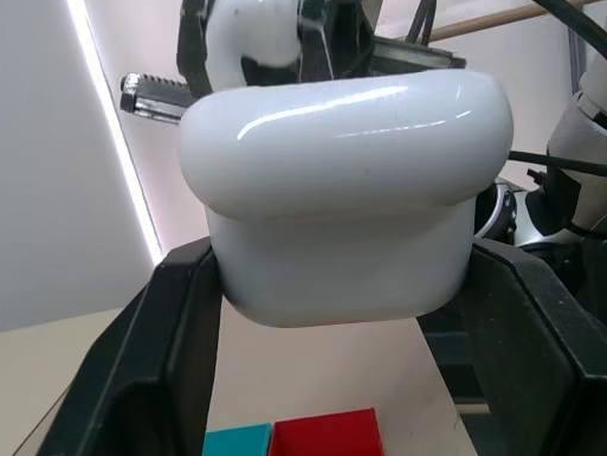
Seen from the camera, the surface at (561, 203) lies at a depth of 32 cm.
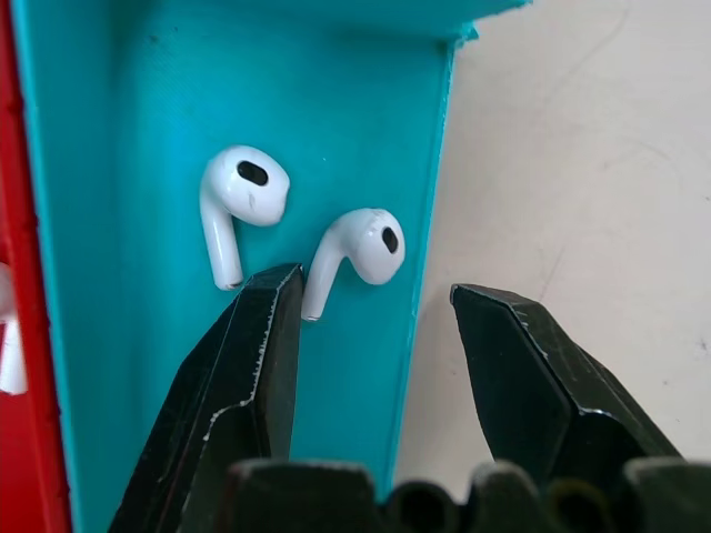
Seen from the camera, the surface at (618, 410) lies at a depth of 6 cm.
